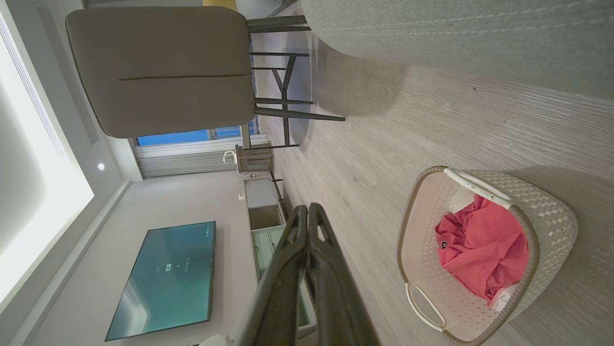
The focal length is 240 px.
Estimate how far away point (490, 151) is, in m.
0.46
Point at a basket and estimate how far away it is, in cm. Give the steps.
Position in the image: (446, 305)
Endpoints: (436, 329), (512, 176)
Size in pixels = sqrt((512 - 436)^2 + (329 - 176)^2) = 171 px
True size: about 30.3 cm
Distance from the camera = focal length * true size / size in pixels = 240 * 30.3 / 171 = 42.5 cm
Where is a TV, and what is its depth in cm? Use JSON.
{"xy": [165, 301], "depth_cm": 174.6}
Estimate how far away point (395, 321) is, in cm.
84.3
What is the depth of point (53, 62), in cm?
235.3
